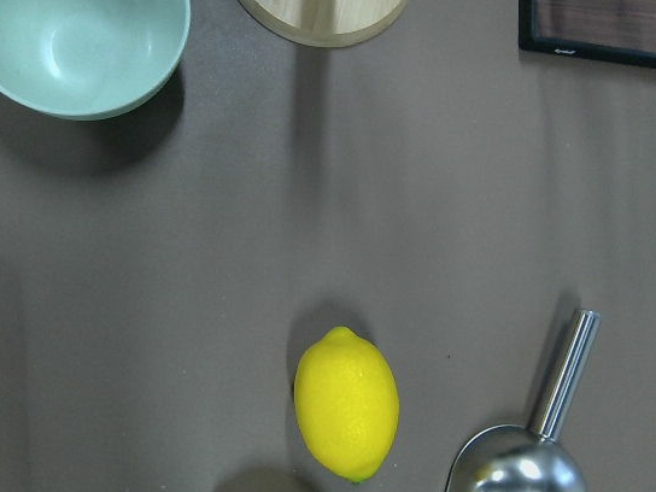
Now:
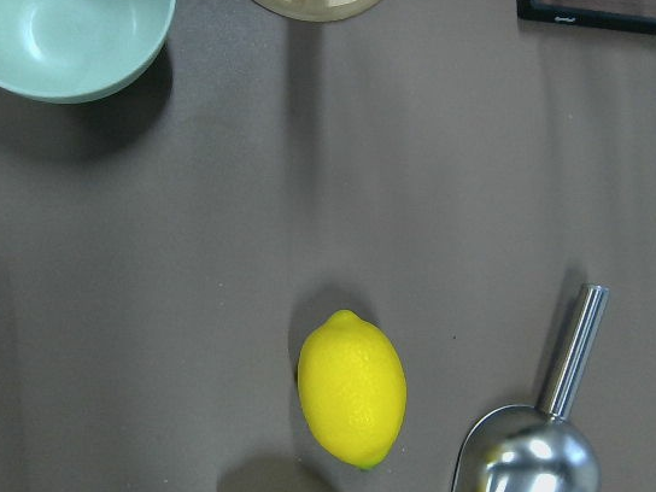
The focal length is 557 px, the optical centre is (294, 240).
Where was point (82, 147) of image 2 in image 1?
[95, 162]
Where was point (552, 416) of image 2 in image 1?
[542, 437]
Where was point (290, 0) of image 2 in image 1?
[299, 27]
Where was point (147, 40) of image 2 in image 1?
[161, 62]
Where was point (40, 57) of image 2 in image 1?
[58, 75]
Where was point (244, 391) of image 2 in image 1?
[242, 402]
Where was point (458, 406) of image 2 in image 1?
[451, 424]
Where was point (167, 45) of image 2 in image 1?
[179, 66]
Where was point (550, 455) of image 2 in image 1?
[539, 475]
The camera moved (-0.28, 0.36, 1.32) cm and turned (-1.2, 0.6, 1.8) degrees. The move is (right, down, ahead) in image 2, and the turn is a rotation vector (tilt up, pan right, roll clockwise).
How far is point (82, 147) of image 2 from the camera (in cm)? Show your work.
In image 1: (95, 162)
Lens distortion: small
Without the rotation = (95, 162) rotated by (1.2, -0.6, -1.8) degrees = (85, 156)
Shift in y = 156 - 147 = 9 px, too small to triangulate
Depth: about 36.2 cm
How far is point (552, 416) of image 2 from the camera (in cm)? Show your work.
In image 1: (542, 437)
Lens distortion: small
Without the rotation = (542, 437) rotated by (1.2, -0.6, -1.8) degrees = (539, 415)
Shift in x = 539 - 552 = -13 px
Pixels from centre = 539 - 294 = 245 px
Depth = (focal length * move right - pixels from centre * move ahead) / shift = (557 * (-0.28) - 245 * 1.32) / (-13) = (-155.96 - 323.4) / (-13) = -479.36 / (-13) = 36.9 cm
